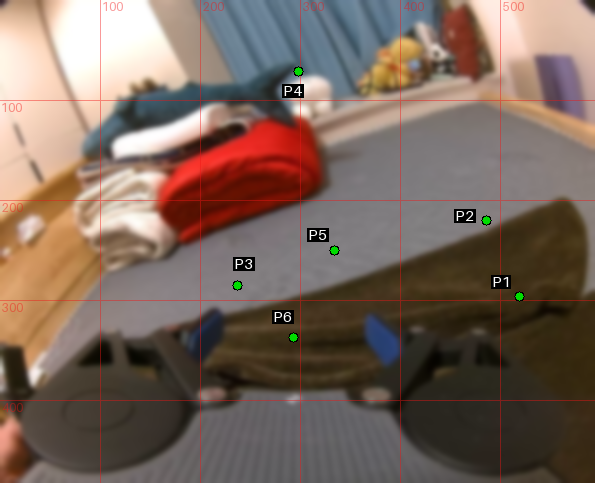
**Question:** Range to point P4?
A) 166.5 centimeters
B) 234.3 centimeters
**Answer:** A)

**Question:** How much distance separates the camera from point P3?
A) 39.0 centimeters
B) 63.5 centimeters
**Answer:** B)

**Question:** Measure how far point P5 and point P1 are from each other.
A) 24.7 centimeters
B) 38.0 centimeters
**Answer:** B)

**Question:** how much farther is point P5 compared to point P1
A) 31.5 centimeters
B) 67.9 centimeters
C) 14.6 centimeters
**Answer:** A)

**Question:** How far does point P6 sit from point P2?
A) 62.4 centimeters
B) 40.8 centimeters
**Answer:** B)

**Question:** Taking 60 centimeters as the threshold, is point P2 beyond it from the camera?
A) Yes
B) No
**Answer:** B)

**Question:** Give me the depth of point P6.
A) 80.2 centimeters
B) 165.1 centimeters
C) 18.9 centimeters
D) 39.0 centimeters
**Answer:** D)

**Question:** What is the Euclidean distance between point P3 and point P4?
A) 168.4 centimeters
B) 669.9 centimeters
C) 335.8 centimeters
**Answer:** A)

